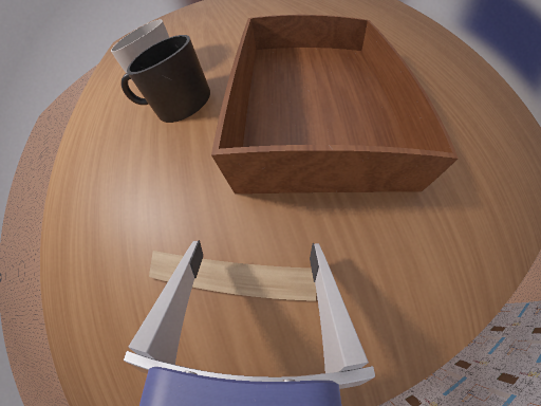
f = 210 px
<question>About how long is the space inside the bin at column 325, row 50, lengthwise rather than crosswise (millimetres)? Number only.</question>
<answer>241</answer>
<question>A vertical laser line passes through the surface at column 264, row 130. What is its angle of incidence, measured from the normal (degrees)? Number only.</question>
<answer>0</answer>
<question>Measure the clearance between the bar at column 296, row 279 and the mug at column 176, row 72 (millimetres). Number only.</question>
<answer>155</answer>
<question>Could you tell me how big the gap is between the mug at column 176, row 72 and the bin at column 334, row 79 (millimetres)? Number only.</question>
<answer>49</answer>
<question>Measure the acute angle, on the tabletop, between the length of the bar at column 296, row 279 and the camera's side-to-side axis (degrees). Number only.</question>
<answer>5</answer>
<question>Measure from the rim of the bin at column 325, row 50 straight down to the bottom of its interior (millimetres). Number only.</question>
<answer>57</answer>
